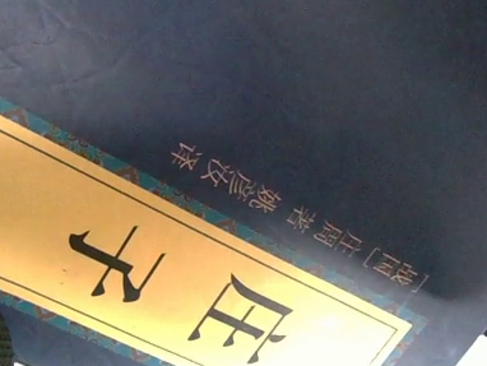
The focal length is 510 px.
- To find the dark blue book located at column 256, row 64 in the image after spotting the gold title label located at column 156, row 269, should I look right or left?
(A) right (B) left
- (A) right
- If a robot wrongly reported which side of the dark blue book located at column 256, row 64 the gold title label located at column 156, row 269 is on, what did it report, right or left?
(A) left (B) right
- (B) right
